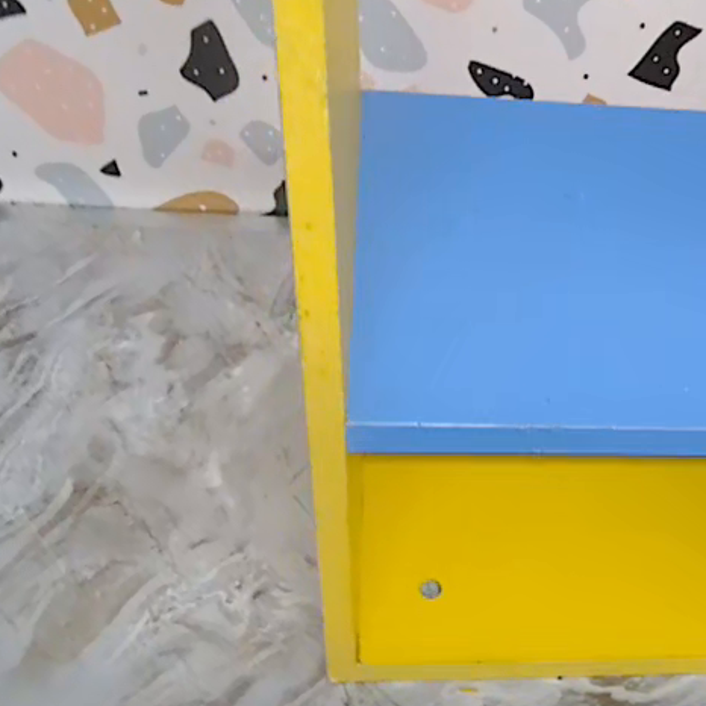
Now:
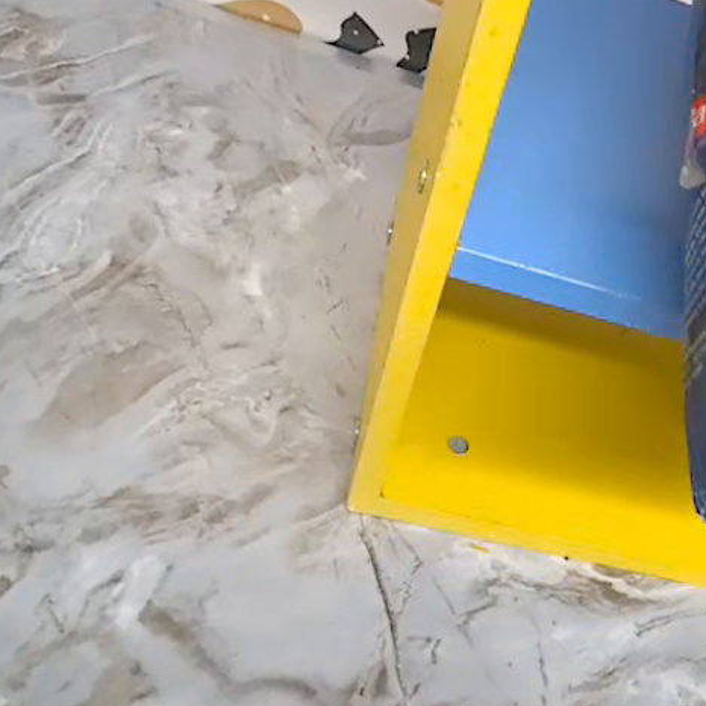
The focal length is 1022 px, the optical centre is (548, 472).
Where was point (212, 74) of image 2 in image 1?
[154, 279]
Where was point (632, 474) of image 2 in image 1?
[617, 572]
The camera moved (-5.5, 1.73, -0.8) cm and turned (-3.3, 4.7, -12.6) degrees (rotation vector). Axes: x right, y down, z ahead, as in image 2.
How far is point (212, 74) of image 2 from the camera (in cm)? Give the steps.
Same point in image 1: (154, 279)
Lens distortion: small, but non-square pixels can throw off triangulation
Depth ≈ 55.9 cm
